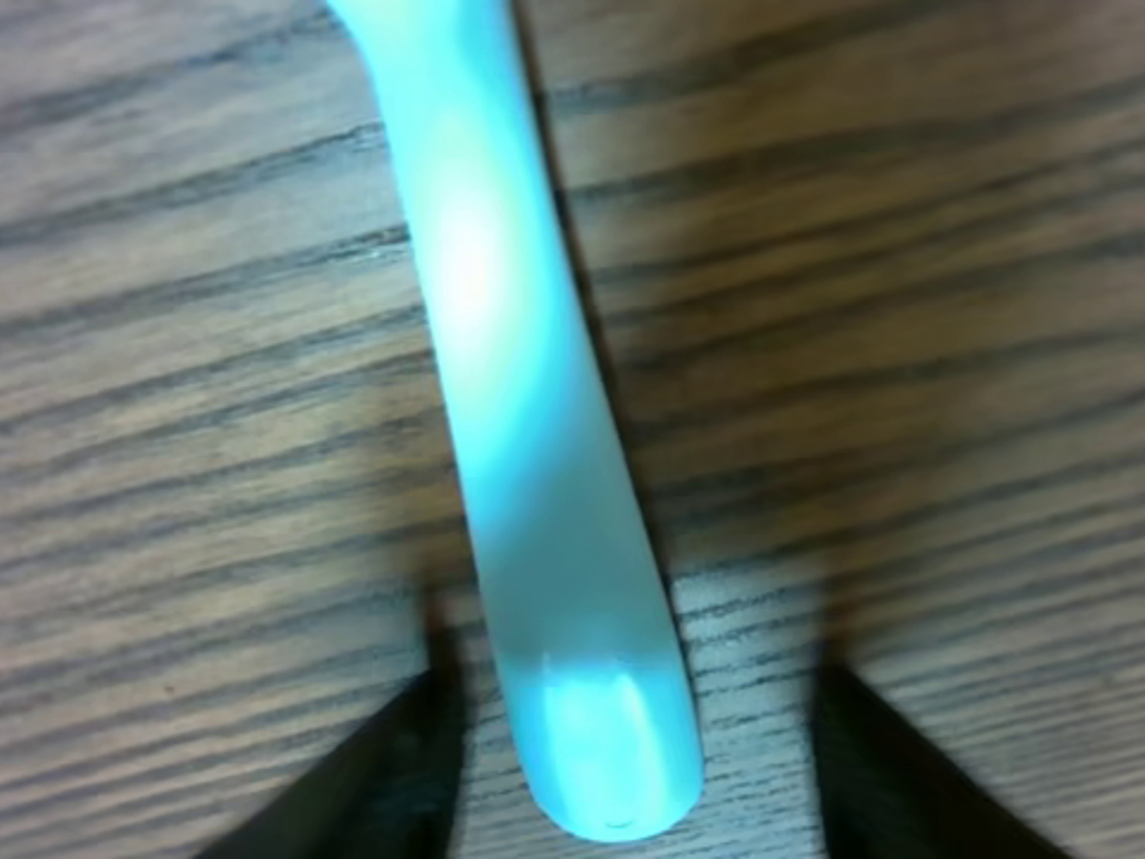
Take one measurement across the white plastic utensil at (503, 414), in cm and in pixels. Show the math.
Actual size ≈ 1.5 cm
Edge pixels: (451, 428), (601, 390)
Size in pixels = √((601 - 451)² + (428 - 390)²) = 155 px
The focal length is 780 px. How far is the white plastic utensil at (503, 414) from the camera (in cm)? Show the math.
Depth = focal length × actual size / size in pixels = 780 × 1.5 / 155 = 7.5 cm
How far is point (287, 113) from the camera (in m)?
0.066
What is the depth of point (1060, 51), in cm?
6.4
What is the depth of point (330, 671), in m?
0.093
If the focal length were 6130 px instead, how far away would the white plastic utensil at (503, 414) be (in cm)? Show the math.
Depth = focal length × actual size / size in pixels = 6130 × 1.5 / 155 = 59.3 cm
